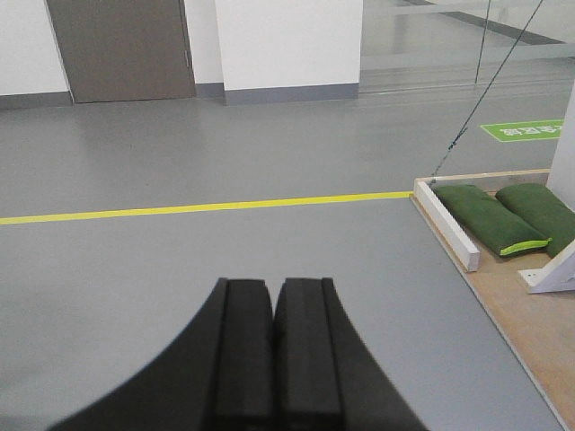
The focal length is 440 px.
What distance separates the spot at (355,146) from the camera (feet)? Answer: About 7.9 ft
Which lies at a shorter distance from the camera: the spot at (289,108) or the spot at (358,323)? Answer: The spot at (358,323)
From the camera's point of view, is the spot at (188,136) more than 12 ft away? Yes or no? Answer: No
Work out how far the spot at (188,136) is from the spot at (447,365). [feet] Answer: About 6.4 ft
